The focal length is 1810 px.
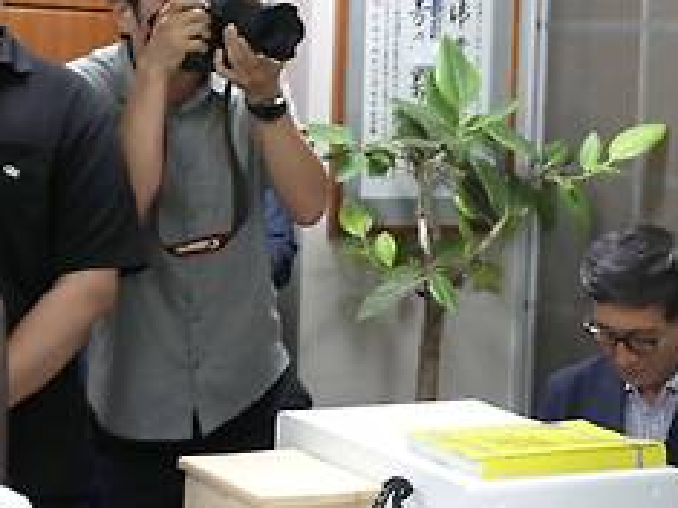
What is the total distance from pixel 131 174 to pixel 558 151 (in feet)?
4.96

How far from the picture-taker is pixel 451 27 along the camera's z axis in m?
4.34

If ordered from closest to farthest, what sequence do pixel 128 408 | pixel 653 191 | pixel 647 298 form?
pixel 647 298 < pixel 128 408 < pixel 653 191

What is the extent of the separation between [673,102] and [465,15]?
0.62m

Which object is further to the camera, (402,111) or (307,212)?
(402,111)

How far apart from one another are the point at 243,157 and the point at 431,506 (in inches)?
50.4

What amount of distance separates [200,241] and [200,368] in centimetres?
21

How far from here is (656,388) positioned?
8.74 feet

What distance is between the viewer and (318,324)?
4.27 metres

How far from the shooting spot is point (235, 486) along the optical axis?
206cm

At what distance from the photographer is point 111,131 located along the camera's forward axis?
9.13 ft

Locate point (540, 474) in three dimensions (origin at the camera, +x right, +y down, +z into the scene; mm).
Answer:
(218, 239, 1945)

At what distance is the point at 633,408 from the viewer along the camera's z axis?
8.86 ft

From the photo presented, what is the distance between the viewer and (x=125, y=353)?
10.1 feet

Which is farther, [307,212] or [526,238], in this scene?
[526,238]

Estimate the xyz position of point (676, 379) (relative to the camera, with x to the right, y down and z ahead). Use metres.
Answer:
(0.50, 0.19, 2.66)

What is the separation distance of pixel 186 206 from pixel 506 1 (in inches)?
62.2

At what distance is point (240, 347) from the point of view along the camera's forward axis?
10.2ft

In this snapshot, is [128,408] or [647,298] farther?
[128,408]

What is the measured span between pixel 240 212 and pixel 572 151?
141 cm

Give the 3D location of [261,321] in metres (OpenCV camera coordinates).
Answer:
(-0.13, 0.12, 3.14)

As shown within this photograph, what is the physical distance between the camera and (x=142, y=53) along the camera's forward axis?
2947mm

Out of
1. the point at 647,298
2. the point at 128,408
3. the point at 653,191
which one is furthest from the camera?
the point at 653,191
